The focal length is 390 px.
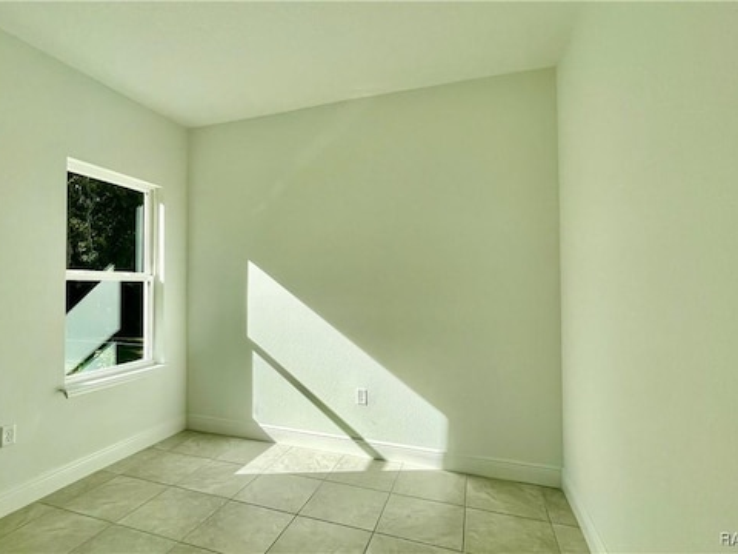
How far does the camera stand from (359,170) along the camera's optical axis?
2.95 metres

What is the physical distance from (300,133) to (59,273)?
1985mm

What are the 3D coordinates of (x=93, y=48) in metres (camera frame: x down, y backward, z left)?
(-1.37, -2.15, 1.66)

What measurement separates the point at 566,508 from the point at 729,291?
1.88 metres

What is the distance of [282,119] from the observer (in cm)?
313

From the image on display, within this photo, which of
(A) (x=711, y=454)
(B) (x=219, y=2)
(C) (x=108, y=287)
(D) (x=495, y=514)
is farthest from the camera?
(C) (x=108, y=287)

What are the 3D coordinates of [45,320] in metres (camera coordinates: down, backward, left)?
(0.27, -2.17, 1.99)

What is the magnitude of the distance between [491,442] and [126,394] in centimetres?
263

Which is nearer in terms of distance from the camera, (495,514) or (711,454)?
(711,454)

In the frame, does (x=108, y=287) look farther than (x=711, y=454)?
Yes

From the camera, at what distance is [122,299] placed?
286cm

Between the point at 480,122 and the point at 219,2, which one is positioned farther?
the point at 480,122

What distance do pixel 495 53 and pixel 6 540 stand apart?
12.3 ft

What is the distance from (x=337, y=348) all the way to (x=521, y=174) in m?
1.75

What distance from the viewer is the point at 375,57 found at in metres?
2.44

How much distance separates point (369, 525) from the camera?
2.09m

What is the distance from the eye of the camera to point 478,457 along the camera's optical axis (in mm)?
2713

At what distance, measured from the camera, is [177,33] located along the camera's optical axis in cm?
207

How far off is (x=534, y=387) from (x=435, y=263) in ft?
3.28

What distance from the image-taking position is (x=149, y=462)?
265cm

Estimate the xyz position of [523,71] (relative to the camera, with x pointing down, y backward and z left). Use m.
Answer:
(-1.35, -2.69, -0.99)

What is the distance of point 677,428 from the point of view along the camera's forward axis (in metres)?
1.22

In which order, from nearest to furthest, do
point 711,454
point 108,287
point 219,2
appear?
point 711,454 < point 219,2 < point 108,287
